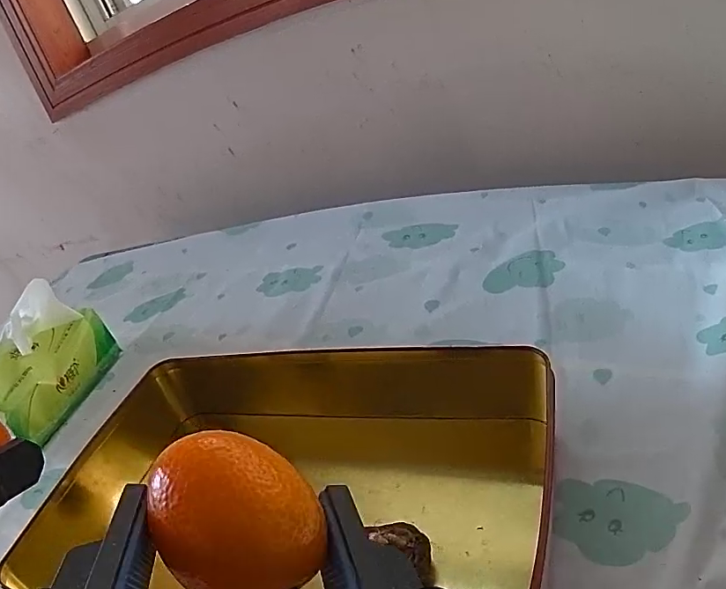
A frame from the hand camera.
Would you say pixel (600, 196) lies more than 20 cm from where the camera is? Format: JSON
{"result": true}
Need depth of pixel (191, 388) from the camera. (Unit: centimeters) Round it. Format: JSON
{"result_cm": 33}
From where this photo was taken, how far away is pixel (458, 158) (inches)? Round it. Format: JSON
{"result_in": 25}
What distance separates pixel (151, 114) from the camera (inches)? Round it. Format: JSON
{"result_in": 30}
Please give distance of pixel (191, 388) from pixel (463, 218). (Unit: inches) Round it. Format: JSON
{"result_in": 11}
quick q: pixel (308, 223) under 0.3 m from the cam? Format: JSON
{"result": false}
